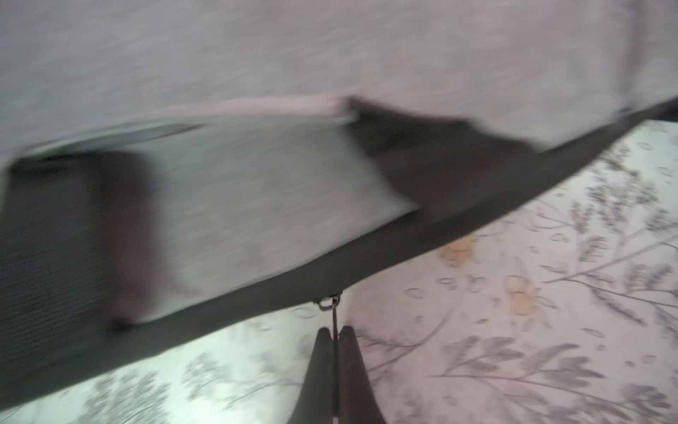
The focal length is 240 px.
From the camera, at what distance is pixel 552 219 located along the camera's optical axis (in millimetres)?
126

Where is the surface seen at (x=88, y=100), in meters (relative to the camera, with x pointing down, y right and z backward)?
(-0.033, -0.079, -0.076)

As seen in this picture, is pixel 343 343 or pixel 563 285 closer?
pixel 343 343

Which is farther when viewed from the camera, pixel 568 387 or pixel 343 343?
pixel 568 387

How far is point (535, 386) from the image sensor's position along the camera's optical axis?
0.11 metres

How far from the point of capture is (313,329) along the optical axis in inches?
4.59

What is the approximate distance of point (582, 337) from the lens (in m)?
0.11

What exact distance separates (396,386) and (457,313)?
4.3 centimetres

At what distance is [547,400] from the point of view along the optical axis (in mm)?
107

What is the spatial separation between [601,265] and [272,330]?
6.65 inches

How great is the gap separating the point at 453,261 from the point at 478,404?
2.33 inches

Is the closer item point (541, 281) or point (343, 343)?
point (343, 343)

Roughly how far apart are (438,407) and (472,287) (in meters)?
0.05

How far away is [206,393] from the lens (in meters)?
0.11

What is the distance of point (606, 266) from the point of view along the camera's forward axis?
0.395 feet

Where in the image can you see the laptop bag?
(257, 206)

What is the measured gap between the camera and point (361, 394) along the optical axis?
2.53 inches

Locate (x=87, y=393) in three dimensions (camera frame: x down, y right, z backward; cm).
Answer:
(8.1, -11.7, -11.2)
